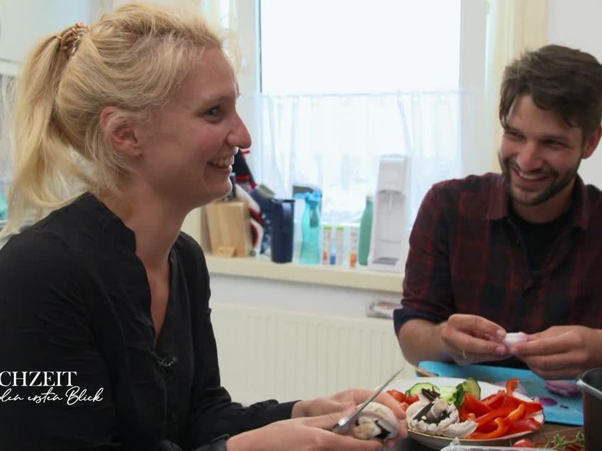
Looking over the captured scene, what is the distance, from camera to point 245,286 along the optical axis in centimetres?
279

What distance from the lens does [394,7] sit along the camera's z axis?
8.77ft

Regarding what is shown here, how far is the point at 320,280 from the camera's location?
262 cm

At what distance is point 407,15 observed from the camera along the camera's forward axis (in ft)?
8.74

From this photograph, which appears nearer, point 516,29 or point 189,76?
point 189,76

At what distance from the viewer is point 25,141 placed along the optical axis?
3.63 feet

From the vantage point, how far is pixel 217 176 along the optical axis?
109 centimetres

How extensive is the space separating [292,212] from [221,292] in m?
0.47

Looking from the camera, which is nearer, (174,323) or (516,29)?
(174,323)

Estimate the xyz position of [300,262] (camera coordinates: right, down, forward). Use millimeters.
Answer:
(-2, 148, 2719)

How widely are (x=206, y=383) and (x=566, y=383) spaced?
2.11ft

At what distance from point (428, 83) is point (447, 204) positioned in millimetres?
1078

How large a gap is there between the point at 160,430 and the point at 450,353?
586mm

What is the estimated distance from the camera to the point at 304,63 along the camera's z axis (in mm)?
2860

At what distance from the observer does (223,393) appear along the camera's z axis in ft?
4.26

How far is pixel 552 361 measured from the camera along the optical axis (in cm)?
124

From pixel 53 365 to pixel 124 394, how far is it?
0.13 m

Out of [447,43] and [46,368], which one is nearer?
[46,368]

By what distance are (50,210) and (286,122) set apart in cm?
180

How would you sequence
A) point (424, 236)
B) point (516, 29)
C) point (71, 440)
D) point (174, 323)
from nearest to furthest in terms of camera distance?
point (71, 440) → point (174, 323) → point (424, 236) → point (516, 29)

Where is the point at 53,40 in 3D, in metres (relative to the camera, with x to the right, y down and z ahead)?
(-0.40, -0.30, 1.11)

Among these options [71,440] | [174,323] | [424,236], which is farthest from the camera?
[424,236]

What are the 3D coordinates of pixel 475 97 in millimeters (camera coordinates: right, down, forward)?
(654, -481, 2590)
